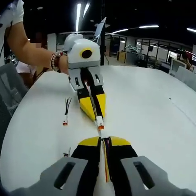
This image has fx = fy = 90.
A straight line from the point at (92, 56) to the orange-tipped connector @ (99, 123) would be 148 mm long.
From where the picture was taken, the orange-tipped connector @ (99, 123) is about 162 mm away.
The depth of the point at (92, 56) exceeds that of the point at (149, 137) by 36 mm.
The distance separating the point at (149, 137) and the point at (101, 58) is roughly 762 mm.
